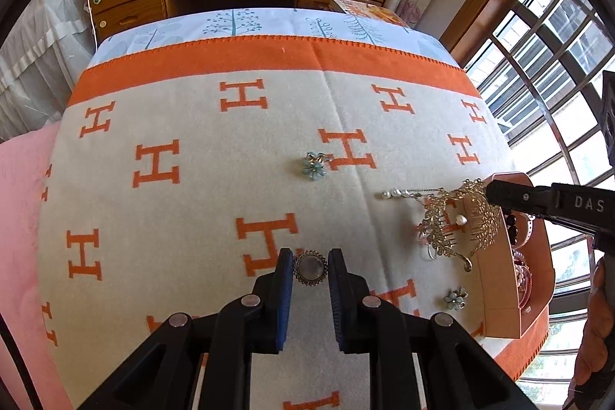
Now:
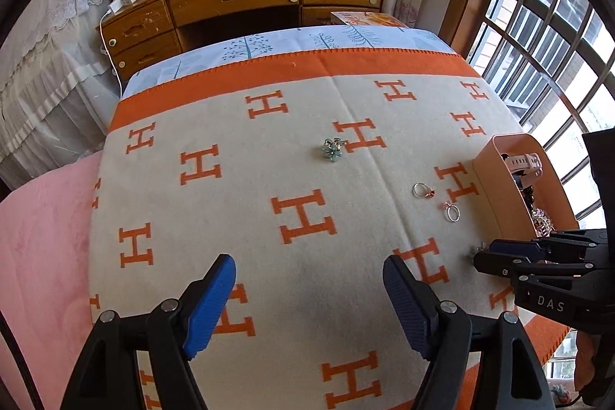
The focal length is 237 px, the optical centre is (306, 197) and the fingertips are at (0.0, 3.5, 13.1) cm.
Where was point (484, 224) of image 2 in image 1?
[465, 266]
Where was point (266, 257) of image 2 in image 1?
[225, 289]
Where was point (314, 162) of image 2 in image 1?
[290, 178]
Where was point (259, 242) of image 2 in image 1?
[218, 271]
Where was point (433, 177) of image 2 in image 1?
[421, 209]
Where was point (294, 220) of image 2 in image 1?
[259, 249]
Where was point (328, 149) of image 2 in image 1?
[310, 165]
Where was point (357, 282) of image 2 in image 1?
[326, 324]
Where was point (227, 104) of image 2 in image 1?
[198, 89]
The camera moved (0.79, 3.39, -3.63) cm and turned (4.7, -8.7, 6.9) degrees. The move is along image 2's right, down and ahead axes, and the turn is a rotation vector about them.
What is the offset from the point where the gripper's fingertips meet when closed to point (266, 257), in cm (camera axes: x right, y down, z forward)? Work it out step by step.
In image 1: (225, 289)
Lens distortion: too large to triangulate
Depth: about 19.0 cm
Right of the camera: about -3.3 cm
Down from the camera: about 5.0 cm
Offset = (right, down, depth) - fingertips = (-3.3, 5.0, 19.0) - (0.0, 3.5, 13.1) = (-3.3, 1.5, 5.9) cm
Between the fingers? no
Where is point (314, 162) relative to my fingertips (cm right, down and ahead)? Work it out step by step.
In image 1: (290, 178)
Lens distortion: small
Corrected for the turn = (290, 178) rotated by (-4.7, 8.7, -6.9) degrees = (325, 197)
Parallax in y = 197 - 162 = 35 px
Pixels from centre = 197 - 197 = 0 px
Depth = (focal length * move down - pixels from centre * move ahead) / parallax = (237 * 3.39 - 0 * (-3.63)) / 35 = (803.43 - 0) / 35 = 803.43 / 35 = 23.0 cm
Right of the camera = (x - centre x) * depth / focal length = (314 - 306) * 23.0 / 237 = 0.8 cm
Down from the camera = (y - centre y) * depth / focal length = (162 - 197) * 23.0 / 237 = -3.4 cm
Offset = (right, down, depth) - fingertips = (0.8, -3.4, 23.0) - (0.0, 3.5, 13.1) = (0.8, -6.9, 9.9) cm
Between the fingers? no
